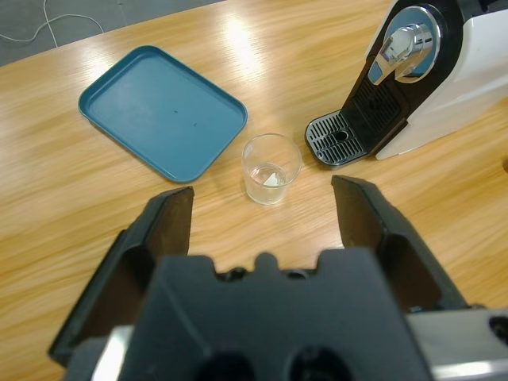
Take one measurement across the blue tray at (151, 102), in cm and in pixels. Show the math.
Actual size ≈ 17.3 cm
Edges: (132, 152), (192, 70)
Apparent size = √((192 − 132)² + (152 − 70)²) = 102 px
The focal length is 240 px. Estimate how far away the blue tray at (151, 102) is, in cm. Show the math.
Depth = focal length × actual size ÷ apparent size = 240 × 17.3 ÷ 102 = 40.7 cm
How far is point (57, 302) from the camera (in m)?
0.298
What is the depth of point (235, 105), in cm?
38.8
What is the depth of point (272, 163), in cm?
36.2
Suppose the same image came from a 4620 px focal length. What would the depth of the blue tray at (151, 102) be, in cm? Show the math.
Depth = focal length × actual size ÷ apparent size = 4620 × 17.3 ÷ 102 = 783.6 cm
